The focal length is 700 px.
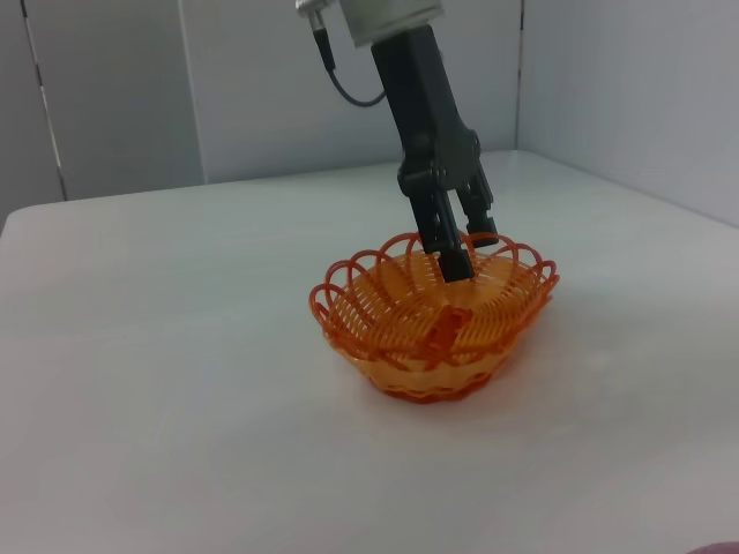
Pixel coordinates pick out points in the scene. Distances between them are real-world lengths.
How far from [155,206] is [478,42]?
0.418 metres

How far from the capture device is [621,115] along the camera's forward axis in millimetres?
702

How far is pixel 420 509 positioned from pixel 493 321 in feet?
0.427

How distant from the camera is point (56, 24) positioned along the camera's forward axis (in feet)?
3.390

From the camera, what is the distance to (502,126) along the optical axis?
0.878 meters

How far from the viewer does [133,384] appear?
1.250 ft

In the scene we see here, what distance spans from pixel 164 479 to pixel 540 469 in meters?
0.164

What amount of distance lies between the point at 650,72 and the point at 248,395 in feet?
1.646

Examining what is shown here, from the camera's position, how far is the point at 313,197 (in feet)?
2.338

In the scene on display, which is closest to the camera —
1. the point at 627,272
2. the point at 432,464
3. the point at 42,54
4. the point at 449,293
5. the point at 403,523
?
the point at 403,523

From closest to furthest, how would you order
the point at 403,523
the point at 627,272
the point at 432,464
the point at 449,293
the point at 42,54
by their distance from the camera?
the point at 403,523 → the point at 432,464 → the point at 449,293 → the point at 627,272 → the point at 42,54

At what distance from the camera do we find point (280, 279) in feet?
1.686

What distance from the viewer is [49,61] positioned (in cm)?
106.4

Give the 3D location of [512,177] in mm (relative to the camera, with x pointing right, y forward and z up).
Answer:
(148, 767, 111)

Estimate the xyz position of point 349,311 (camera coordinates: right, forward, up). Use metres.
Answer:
(-0.015, 0.386, -0.018)

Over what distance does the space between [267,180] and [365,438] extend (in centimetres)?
50.6

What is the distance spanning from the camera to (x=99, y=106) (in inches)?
42.31

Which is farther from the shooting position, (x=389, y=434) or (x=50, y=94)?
(x=50, y=94)

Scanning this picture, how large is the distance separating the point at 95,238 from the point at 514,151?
1.677ft

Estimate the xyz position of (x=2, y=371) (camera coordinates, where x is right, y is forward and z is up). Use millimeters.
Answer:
(-211, 399, -52)

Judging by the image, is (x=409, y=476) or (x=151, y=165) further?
(x=151, y=165)

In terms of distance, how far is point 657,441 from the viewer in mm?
322

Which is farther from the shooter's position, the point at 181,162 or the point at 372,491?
the point at 181,162
